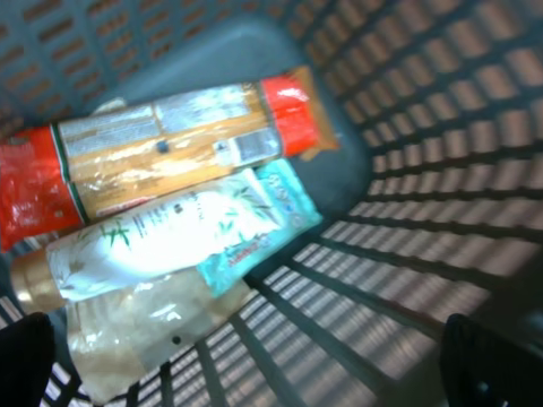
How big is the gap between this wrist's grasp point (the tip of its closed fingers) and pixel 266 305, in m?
0.219

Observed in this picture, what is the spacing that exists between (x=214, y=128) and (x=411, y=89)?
0.168 metres

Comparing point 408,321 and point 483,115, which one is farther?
point 483,115

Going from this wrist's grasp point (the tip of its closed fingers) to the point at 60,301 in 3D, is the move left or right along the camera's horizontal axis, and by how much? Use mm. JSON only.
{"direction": "left", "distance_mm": 151}

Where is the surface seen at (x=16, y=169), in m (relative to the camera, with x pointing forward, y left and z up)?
(0.260, 0.191, 0.026)

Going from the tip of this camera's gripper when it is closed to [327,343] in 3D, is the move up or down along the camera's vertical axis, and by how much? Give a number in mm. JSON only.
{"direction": "down", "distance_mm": 48}

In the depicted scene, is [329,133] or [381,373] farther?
[329,133]

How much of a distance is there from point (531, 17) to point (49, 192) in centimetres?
33.6

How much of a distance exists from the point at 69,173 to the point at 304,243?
0.733ft

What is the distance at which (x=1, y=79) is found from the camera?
8.91 inches

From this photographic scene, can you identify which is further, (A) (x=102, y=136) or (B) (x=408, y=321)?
(A) (x=102, y=136)

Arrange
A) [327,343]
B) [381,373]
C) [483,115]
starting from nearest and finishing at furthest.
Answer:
[381,373], [327,343], [483,115]

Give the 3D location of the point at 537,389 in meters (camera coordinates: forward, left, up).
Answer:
(0.065, -0.045, -0.031)

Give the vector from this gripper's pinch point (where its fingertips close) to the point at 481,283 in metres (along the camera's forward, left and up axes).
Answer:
(0.092, -0.111, -0.005)

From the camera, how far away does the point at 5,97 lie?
9.53 inches

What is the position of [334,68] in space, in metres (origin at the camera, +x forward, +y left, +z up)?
(0.366, -0.061, 0.133)

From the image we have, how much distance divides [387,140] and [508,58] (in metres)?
0.136

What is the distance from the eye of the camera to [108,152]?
0.288m

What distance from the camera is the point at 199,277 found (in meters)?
0.331

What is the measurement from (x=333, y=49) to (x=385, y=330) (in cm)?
26.3

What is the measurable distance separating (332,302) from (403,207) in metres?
0.110

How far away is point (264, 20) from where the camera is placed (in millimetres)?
385

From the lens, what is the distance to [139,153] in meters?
0.298

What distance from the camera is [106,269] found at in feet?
0.887

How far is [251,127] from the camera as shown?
338mm

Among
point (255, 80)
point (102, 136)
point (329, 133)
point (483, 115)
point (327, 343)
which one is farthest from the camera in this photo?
point (329, 133)

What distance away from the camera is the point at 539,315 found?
0.506 ft
